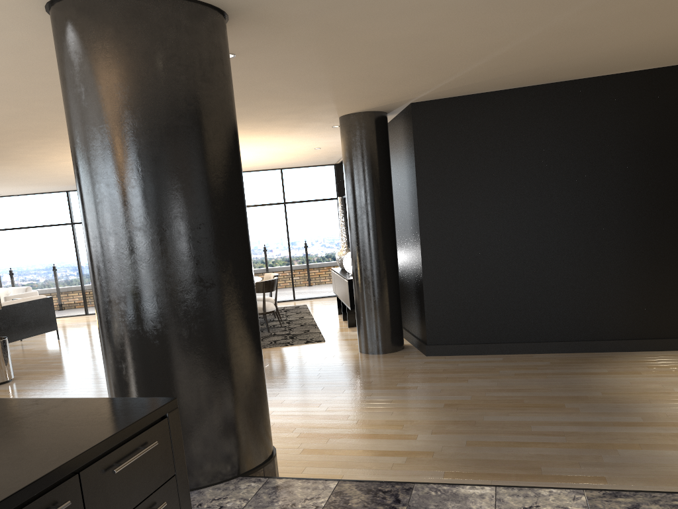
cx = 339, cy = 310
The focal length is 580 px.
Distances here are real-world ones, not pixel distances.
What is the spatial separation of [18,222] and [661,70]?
483 inches

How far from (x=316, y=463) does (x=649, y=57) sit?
4460 mm

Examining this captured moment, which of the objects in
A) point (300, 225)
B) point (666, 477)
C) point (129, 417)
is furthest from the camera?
point (300, 225)

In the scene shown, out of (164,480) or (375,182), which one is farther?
(375,182)

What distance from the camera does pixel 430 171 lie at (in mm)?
6211

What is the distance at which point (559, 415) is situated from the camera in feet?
14.4

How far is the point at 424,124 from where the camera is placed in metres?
6.15

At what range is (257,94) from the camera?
5.14 meters

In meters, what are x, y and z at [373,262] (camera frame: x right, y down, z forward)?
(0.40, -0.54, 6.67)

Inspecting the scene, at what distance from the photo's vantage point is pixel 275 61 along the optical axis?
418cm

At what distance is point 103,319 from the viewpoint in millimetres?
3026

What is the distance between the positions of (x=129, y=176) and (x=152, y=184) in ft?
0.37

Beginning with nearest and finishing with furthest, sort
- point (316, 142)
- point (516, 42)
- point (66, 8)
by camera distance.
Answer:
point (66, 8) → point (516, 42) → point (316, 142)

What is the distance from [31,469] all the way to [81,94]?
210cm

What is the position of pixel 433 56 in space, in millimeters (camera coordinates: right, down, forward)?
(712, -1915, 4413)

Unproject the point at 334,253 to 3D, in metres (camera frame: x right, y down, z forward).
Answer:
(-0.10, -1.20, 12.29)

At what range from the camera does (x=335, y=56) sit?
416cm

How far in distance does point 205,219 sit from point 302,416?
2312 mm

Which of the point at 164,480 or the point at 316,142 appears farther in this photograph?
the point at 316,142

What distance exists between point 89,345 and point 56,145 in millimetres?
3460

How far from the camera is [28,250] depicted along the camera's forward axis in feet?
41.9

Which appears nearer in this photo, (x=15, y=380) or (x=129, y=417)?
(x=129, y=417)

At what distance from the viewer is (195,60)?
296 centimetres
